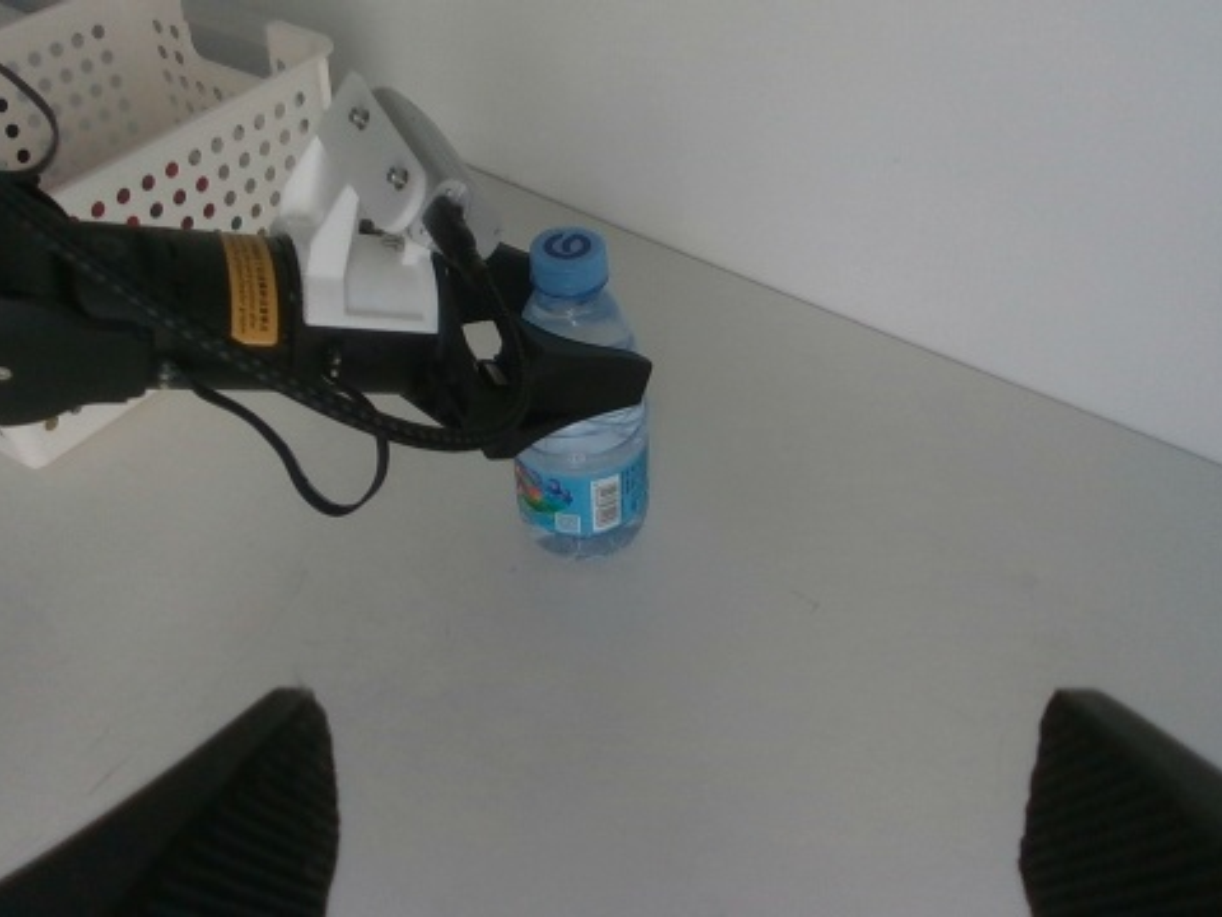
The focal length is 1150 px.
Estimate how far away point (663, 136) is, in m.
0.71
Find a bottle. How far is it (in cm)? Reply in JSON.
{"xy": [584, 469], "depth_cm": 49.5}
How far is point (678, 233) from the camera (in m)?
0.76
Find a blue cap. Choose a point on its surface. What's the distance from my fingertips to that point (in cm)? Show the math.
Where the fingertips would meet: pixel (689, 762), depth ~ 11.9 cm
Blue cap: pixel (566, 250), depth ~ 44.4 cm
Forward = object depth - fingertip depth = 44.4 - 11.9 = 32.5 cm
Right of the fingertips ~ -2.9 cm
Down from the fingertips ~ -11.0 cm
Distance = sqrt(forward**2 + right**2 + down**2) = sqrt(32.5**2 + (-2.9)**2 + (-11.0)**2) = 34.4 cm
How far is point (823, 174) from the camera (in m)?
0.66
